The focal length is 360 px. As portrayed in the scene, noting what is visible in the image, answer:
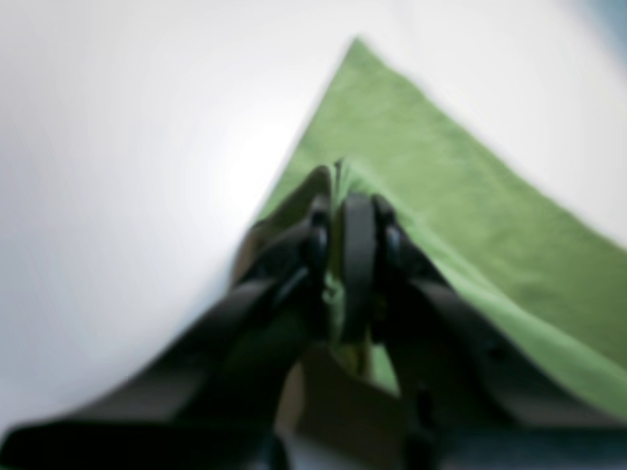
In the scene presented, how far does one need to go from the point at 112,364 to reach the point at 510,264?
0.297 metres

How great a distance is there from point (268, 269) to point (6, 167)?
0.189m

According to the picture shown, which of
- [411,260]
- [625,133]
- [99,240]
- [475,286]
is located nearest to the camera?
[411,260]

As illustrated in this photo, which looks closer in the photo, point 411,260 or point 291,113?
point 411,260

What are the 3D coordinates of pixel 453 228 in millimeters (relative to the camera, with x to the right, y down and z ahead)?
(116, -5, 283)

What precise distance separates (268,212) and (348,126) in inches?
3.66

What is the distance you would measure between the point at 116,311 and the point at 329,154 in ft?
0.541

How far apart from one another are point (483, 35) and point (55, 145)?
0.357 meters

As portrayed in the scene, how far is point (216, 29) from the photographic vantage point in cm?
24.9

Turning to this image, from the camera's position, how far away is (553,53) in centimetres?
35.8

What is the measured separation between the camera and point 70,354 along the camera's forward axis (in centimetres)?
18.9

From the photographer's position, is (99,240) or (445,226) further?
(445,226)

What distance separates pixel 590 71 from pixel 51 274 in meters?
0.527

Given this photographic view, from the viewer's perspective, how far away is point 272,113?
249mm

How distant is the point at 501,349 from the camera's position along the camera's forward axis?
0.200ft

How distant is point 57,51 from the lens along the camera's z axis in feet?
0.708

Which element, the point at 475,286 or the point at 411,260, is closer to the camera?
the point at 411,260

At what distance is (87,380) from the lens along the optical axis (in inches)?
7.44

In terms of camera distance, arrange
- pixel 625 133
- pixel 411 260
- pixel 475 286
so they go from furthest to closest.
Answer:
pixel 625 133
pixel 475 286
pixel 411 260

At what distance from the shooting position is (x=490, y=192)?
0.299 metres

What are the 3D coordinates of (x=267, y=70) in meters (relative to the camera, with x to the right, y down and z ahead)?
(-0.032, -0.116, 0.254)

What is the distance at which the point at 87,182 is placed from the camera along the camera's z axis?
0.681 feet

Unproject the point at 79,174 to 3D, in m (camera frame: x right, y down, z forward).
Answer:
(-0.128, -0.033, 0.207)
